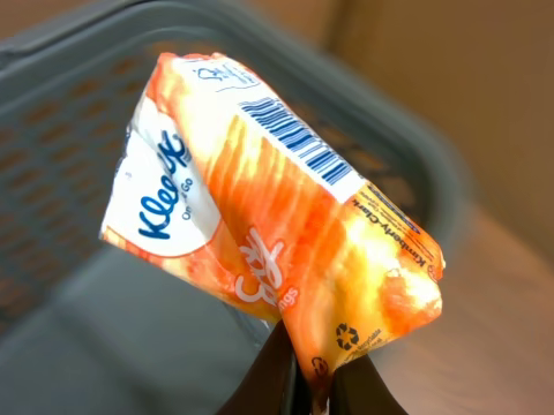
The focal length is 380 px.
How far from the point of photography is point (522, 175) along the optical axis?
0.536 metres

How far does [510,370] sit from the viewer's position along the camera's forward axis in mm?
469

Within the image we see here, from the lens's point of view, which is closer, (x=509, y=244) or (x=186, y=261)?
(x=186, y=261)

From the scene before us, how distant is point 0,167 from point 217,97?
0.276 metres

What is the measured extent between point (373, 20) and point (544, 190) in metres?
0.384

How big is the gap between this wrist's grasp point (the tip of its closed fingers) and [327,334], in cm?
2.5

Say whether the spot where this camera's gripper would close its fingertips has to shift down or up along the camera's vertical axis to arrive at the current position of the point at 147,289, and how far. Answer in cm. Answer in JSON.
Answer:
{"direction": "down", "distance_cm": 5.9}

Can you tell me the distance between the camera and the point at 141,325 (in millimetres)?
416

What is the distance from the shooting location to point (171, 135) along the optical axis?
8.4 cm

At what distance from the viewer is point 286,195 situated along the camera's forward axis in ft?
0.245

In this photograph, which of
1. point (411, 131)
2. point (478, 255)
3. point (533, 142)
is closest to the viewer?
point (411, 131)

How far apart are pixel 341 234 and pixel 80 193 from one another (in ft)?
1.153

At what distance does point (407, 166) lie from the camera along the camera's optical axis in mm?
264

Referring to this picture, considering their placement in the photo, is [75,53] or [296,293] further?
[75,53]

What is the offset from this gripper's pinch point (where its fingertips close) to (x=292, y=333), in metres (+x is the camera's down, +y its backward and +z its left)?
(-0.009, 0.021, 0.005)

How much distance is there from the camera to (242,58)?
0.316 metres

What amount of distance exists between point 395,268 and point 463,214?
0.623 ft

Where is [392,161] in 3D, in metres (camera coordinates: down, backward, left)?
(-0.034, -0.274, -0.087)

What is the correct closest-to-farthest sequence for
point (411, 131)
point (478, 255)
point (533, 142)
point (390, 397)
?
1. point (390, 397)
2. point (411, 131)
3. point (533, 142)
4. point (478, 255)

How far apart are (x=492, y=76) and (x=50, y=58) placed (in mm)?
515

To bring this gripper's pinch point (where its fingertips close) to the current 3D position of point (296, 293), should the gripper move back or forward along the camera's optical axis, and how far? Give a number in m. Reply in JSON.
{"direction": "back", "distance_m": 0.021}

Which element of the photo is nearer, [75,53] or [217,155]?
[217,155]

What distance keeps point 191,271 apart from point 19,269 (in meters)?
0.347

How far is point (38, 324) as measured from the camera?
1.328 feet

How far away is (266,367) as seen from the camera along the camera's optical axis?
69mm

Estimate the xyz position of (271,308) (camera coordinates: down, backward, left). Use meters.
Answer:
(0.023, -0.086, 0.001)

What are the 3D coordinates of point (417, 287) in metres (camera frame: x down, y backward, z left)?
(0.015, -0.068, -0.026)
